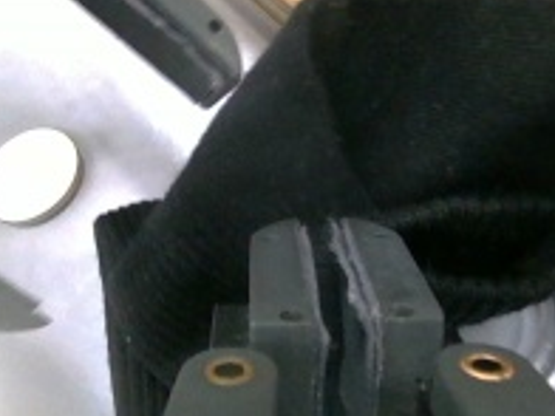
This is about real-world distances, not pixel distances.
The straight-line distance between pixel (324, 210) and pixel (208, 29) is 5.4cm.
The range from the camera to pixel (208, 29) is 13.1cm.
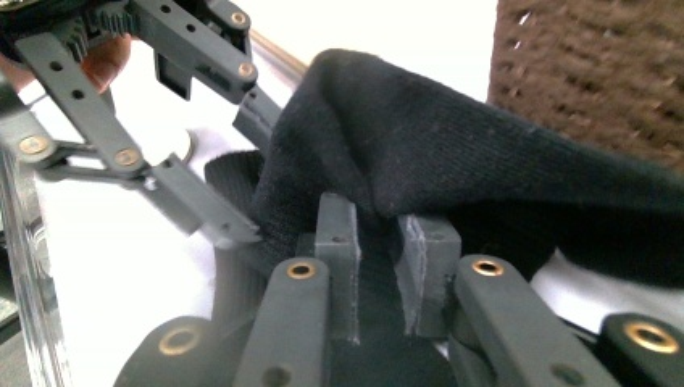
The straight-line distance between pixel (294, 276) and pixel (384, 55) is 18.8cm.
The range from the camera to pixel (579, 86) is 11.9cm.
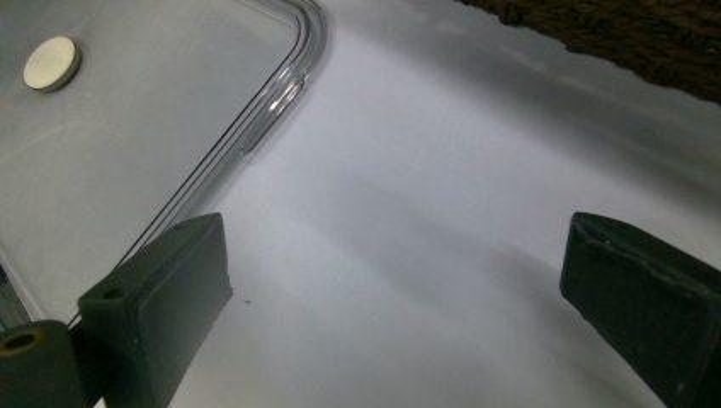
The straight-line distance between pixel (636, 21) and pixel (289, 31) is 13.6cm.
The range from the camera to pixel (410, 374) is 11.7cm.
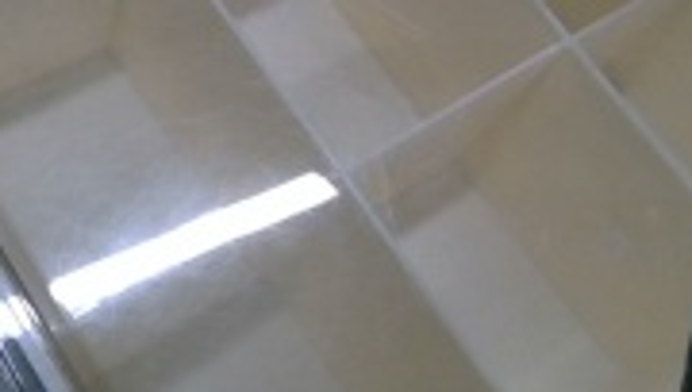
The straight-line distance between pixel (82, 32) and pixel (555, 309) is 12.1cm.
The range from the camera to pixel (140, 155) is 17.6cm.
